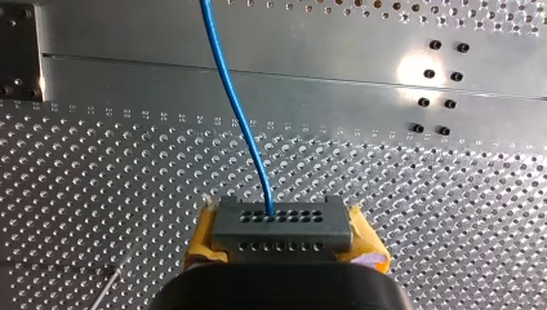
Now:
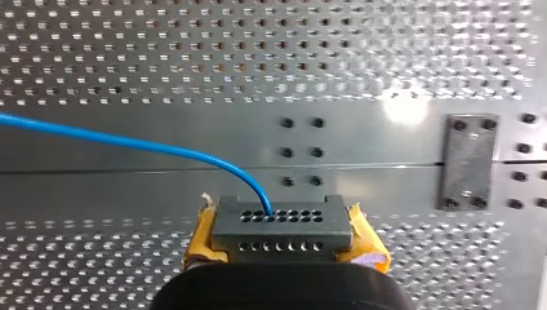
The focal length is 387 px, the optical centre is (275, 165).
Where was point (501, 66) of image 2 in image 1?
out of view
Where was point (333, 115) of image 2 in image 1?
[478, 42]
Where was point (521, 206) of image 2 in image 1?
out of view
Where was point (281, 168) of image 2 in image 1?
[419, 89]
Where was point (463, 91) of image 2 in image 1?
out of view
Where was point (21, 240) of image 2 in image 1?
[170, 132]
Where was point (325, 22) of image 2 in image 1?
out of view
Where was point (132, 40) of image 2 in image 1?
out of view
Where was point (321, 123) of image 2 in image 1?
[466, 48]
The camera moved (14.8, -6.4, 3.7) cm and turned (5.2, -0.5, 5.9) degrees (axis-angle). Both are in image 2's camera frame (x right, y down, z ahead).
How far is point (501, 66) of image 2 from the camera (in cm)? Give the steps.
In image 1: out of view, so can't triangulate
Depth ≈ 38.0 cm
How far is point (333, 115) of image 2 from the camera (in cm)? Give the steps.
In image 1: (478, 42)
Lens distortion: small
With the camera's turn undone = (478, 42) rotated by (-5.2, 0.5, -5.9) degrees = (465, 59)
Shift in x = 465 - 333 = 132 px
Pixels from centre = 465 - 275 = 190 px
Depth = (focal length × move right - pixels from centre × move ahead) / shift = (387 × 14.8 - 190 × 3.7) / 132 = (5727.6 - 703) / 132 = 5024.6 / 132 = 38.1 cm
